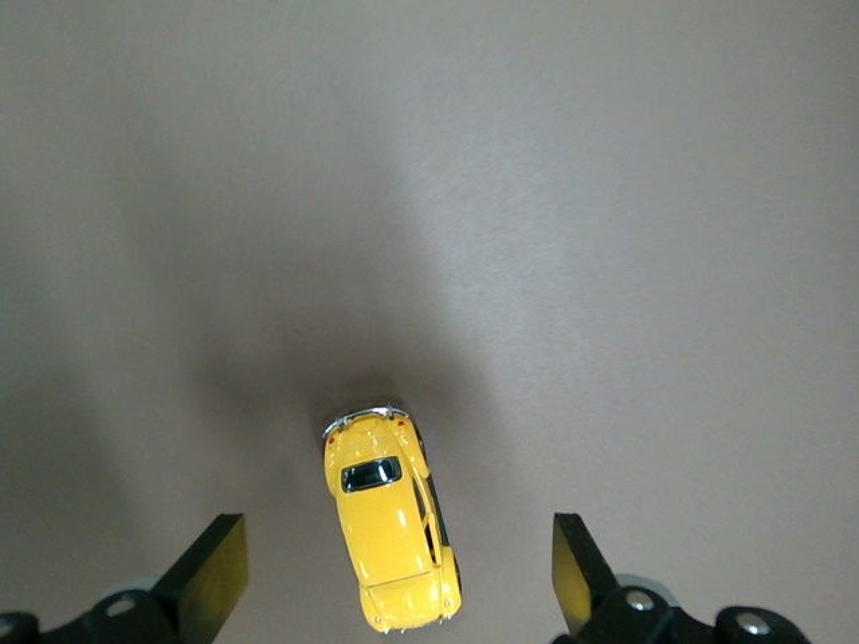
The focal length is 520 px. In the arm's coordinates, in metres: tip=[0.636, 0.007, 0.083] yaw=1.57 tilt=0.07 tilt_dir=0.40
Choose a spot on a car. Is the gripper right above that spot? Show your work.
Car: pixel (388, 530)
Where the gripper would land: (406, 438)
Offset right in the image ≈ -0.009 m
Offset up in the image ≈ -0.036 m
Image right, in the arm's axes = (cos(yaw), sin(yaw)) = (cos(1.57), sin(1.57)) = (0.001, 1.000)
Image up, in the arm's axes = (-sin(yaw), cos(yaw)) = (-1.000, 0.001)
Move = offset right × image right + offset up × image up = -0.009 × (0.001, 1.000) + (-0.036) × (-1.000, 0.001) = (0.036, -0.009) m
Target = tip + move = (0.636, 0.007) + (0.036, -0.009) = (0.672, -0.002) m
Length of the move = √(0.036² + (-0.009)²) = 0.037 m
Lined up (within 0.02 m)? 0.037 ≥ 0.02, so no
